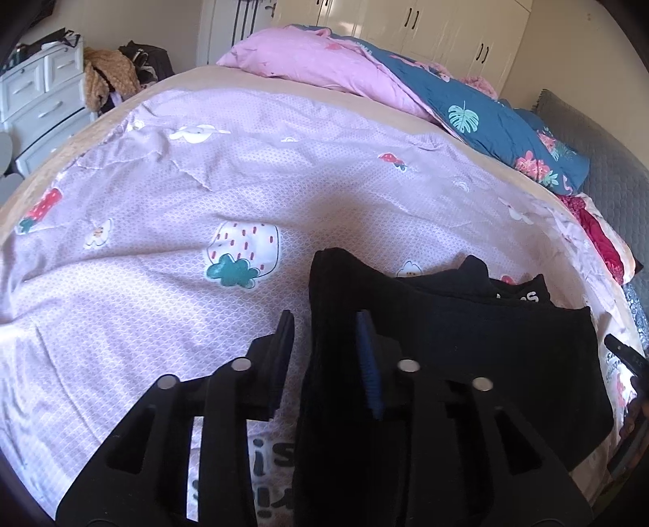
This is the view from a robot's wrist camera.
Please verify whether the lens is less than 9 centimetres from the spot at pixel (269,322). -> nope
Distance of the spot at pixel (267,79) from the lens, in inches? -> about 27.6 inches
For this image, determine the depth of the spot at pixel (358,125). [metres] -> about 0.400 metres
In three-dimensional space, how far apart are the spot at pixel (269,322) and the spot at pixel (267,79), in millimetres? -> about 883 millimetres
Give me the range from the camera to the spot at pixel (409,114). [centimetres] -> about 74.6 centimetres
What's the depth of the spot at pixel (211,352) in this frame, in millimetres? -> about 136 millimetres
